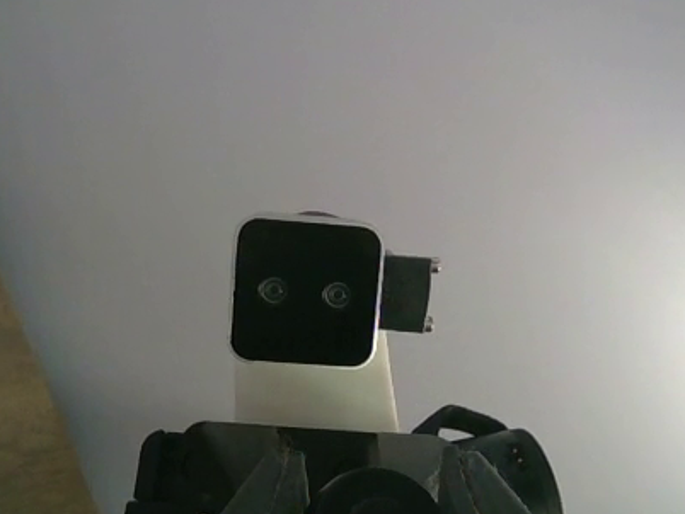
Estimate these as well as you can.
Operator: Which is the closer of the two, the spot at pixel [503, 354] or the spot at pixel [345, 300]?
Robot: The spot at pixel [345, 300]
Operator: Which is the closer of the two, the spot at pixel [189, 79] or the spot at pixel [375, 307]?
Robot: The spot at pixel [375, 307]
Operator: Which is the closer of the two, the spot at pixel [60, 285] or the spot at pixel [287, 302]?
Robot: The spot at pixel [287, 302]
Operator: Depth reading at the spot at pixel [578, 324]?
Robot: Around 0.724 meters
Operator: What's the distance between the spot at pixel [287, 302] and the spot at pixel [60, 285]?
Robot: Around 0.627 meters
Operator: The spot at pixel [578, 324] and the spot at pixel [503, 354]: distance?
Robot: Around 0.089 meters
Operator: The spot at pixel [189, 79] is how far from the spot at pixel [345, 300]?
Robot: Around 0.613 meters
